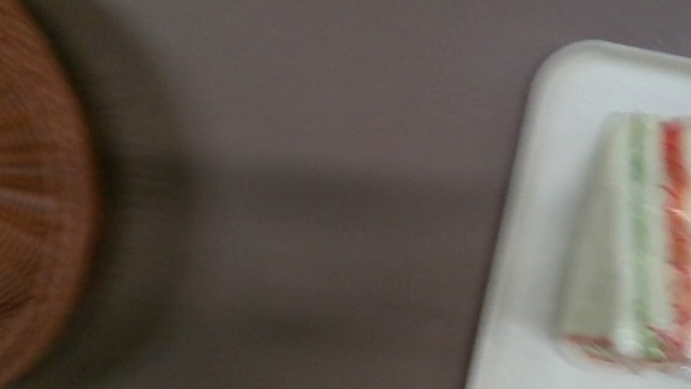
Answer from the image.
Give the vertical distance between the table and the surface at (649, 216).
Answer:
~0.016 meters.
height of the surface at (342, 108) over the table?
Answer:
~0.000 meters.
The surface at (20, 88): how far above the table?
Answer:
~0.019 meters.
